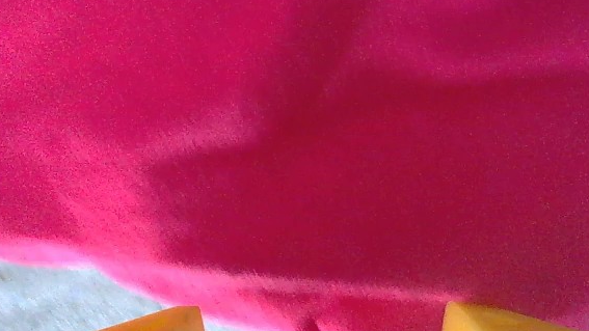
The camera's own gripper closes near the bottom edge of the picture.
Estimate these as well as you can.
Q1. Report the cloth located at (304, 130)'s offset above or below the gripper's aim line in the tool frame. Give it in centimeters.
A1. up 3.7 cm

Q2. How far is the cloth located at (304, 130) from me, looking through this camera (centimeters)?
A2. approx. 10.3 cm

